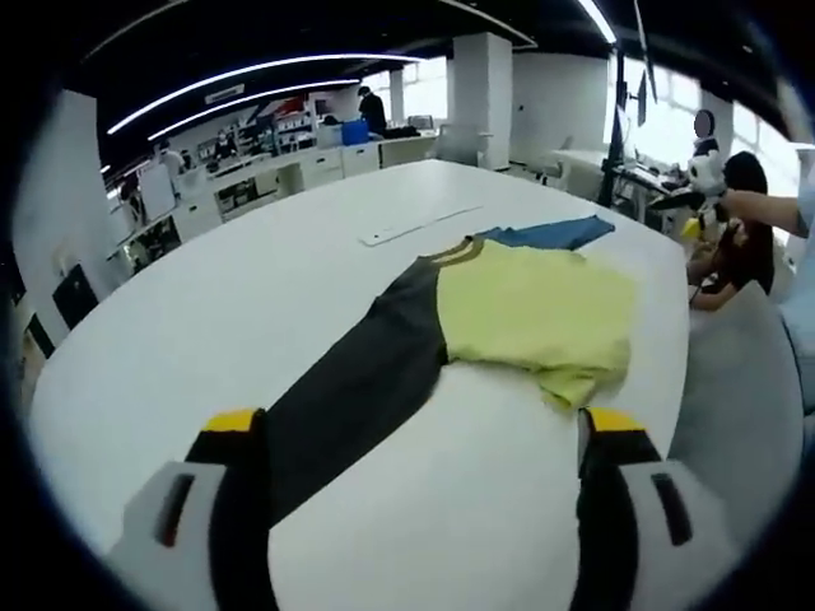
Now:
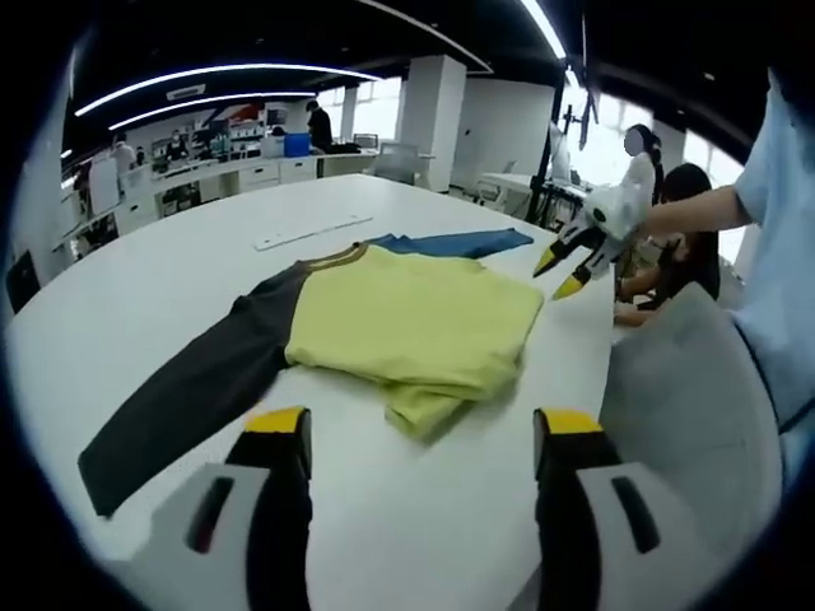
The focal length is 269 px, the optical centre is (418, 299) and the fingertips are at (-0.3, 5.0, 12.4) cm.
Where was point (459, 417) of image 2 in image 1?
[592, 395]
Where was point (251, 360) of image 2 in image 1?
[409, 360]
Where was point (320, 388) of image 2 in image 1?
[478, 380]
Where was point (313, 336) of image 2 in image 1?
[467, 332]
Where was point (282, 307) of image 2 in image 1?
[425, 306]
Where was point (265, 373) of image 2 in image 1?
[430, 371]
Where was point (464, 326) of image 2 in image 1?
[585, 316]
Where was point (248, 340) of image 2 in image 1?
[403, 340]
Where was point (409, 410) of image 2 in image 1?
[564, 391]
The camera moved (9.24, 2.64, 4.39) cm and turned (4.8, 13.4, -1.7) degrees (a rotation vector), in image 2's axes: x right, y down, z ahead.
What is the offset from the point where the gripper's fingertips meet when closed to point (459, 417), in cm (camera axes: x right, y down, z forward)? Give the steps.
Match in image 1: (592, 395)
Lens distortion: too large to triangulate
Depth: about 21.7 cm
Right of the camera: about 3.6 cm
Down from the camera: about 10.4 cm
From the fingertips = (right, down, depth) - fingertips = (3.6, 10.4, 21.7) - (-0.3, 5.0, 12.4) = (3.9, 5.4, 9.3) cm
Would the fingertips close on that exact spot? no
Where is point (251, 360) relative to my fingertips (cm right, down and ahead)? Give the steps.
Match in image 1: (409, 360)
Lens distortion: too large to triangulate
Depth: about 22.6 cm
Right of the camera: about -16.8 cm
Down from the camera: about 6.2 cm
From the fingertips = (right, down, depth) - fingertips = (-16.8, 6.2, 22.6) - (-0.3, 5.0, 12.4) = (-16.5, 1.2, 10.2) cm
Would the fingertips close on that exact spot? no
